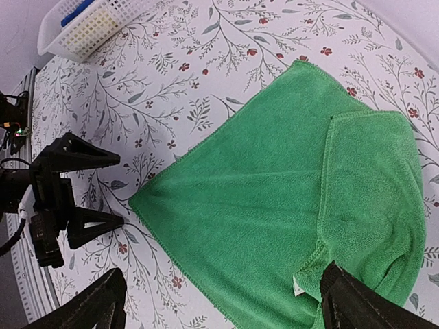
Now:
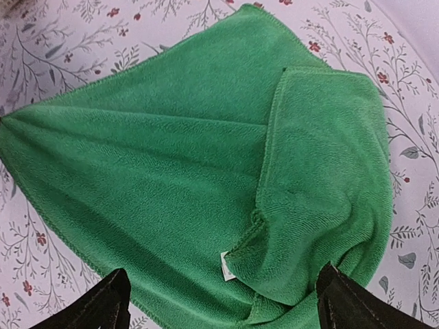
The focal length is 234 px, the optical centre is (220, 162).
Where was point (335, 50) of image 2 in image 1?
[370, 93]
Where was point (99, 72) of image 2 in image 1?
[177, 118]
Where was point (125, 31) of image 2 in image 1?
[196, 84]
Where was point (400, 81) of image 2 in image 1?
[430, 113]
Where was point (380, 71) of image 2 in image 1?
[410, 107]
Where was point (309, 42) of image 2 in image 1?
[347, 88]
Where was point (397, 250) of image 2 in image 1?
[427, 269]
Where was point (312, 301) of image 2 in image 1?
hidden
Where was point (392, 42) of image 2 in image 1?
[422, 76]
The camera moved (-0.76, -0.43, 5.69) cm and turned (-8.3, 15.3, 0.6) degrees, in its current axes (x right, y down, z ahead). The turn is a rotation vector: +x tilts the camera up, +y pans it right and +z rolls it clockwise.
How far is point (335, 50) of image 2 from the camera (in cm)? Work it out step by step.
Same point in image 1: (370, 93)
Lens distortion: too large to triangulate
Depth ≈ 21.6 cm
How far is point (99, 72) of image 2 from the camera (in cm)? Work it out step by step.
Same point in image 1: (177, 118)
Lens distortion: too large to triangulate
Depth ≈ 21.6 cm
